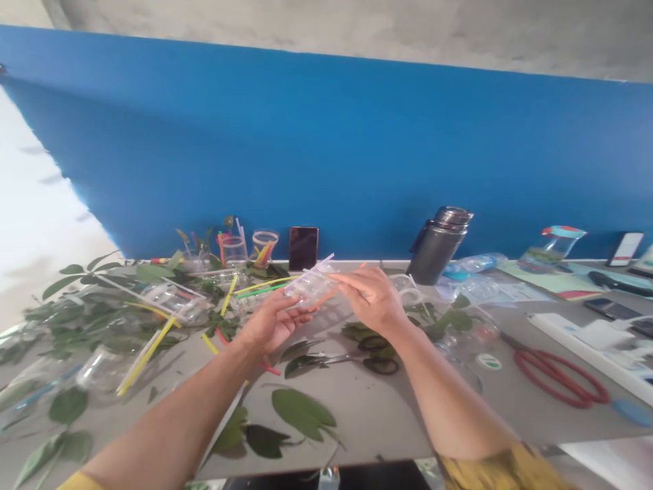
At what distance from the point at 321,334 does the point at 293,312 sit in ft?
0.262

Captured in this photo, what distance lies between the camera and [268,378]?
314 millimetres

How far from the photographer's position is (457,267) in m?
0.647

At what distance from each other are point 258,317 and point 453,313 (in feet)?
1.213

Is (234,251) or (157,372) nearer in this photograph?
(157,372)

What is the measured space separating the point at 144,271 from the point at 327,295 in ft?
1.195

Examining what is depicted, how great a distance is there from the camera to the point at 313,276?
1.230 ft

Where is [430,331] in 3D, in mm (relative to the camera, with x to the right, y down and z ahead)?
(193, 217, 425)

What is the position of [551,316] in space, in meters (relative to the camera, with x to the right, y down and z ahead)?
(0.468, 0.200, 0.493)

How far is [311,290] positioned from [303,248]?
413 mm

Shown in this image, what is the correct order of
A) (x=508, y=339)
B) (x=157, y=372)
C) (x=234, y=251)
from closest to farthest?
(x=157, y=372) < (x=508, y=339) < (x=234, y=251)

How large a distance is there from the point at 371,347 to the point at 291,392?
0.157 metres

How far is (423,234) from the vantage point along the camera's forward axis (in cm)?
55.9

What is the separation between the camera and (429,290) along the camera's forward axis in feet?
1.949

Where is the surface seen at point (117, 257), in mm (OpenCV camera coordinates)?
(-573, 46, 543)

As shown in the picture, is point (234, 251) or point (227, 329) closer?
point (227, 329)

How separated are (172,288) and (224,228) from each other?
0.738ft

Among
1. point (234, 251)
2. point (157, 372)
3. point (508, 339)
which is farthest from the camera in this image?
point (234, 251)

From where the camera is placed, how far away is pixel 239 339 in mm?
297

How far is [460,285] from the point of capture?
0.579 meters

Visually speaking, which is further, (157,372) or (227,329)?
(227,329)

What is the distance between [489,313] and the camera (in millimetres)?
520

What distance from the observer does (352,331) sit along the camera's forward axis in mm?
414
